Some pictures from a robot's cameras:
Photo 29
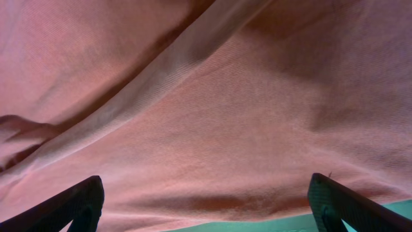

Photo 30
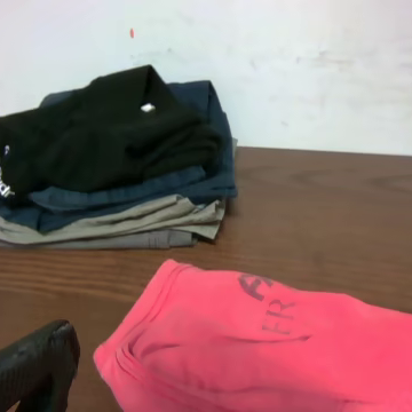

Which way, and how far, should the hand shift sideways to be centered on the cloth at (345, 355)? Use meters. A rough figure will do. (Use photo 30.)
right: 0.07 m

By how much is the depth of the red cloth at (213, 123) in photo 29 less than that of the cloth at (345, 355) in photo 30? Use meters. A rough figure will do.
0.14 m

